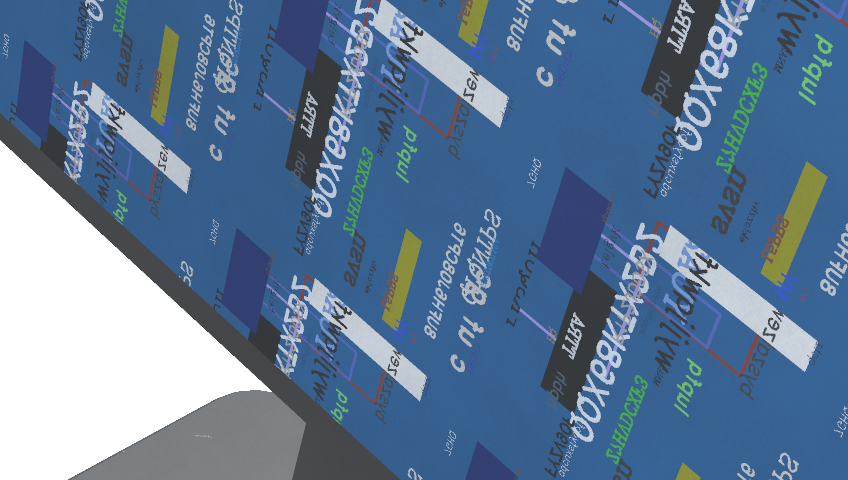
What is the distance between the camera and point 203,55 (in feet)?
2.134

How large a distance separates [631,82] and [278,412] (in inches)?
12.78

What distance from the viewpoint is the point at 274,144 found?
0.642 metres

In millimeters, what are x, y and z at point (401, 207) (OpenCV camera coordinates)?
(-6, -8, 613)

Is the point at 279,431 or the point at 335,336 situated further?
the point at 279,431

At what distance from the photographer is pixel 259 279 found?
2.204 ft

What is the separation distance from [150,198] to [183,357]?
0.552 ft

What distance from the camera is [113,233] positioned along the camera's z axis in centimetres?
71.9

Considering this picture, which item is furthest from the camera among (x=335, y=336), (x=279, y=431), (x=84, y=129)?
(x=279, y=431)

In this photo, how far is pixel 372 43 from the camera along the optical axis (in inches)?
23.50

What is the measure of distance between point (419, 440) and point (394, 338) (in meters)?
0.031

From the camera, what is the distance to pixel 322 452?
0.700m

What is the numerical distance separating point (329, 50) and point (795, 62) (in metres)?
0.152

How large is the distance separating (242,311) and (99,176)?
0.218ft

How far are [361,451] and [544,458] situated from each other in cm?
7.6

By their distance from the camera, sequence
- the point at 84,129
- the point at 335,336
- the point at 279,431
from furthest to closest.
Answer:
1. the point at 279,431
2. the point at 84,129
3. the point at 335,336

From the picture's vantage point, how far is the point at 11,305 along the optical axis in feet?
2.810

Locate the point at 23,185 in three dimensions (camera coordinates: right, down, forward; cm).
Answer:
(-15.4, -2.1, 90.5)

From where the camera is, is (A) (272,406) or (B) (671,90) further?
(A) (272,406)

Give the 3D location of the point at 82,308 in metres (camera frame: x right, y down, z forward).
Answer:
(-0.125, 0.025, 0.863)

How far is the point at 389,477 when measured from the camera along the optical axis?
2.177 ft

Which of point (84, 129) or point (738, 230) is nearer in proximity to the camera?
point (738, 230)

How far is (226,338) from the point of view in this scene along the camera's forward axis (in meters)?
0.696
